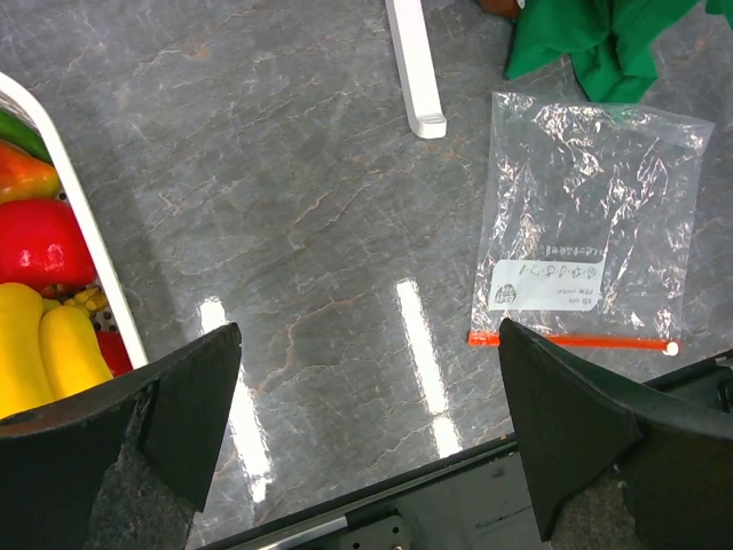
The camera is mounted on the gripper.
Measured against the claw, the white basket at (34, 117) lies left.
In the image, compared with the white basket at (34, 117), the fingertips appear lower.
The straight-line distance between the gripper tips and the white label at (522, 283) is 36.6 centimetres.
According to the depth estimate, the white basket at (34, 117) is 30.0 centimetres from the camera.
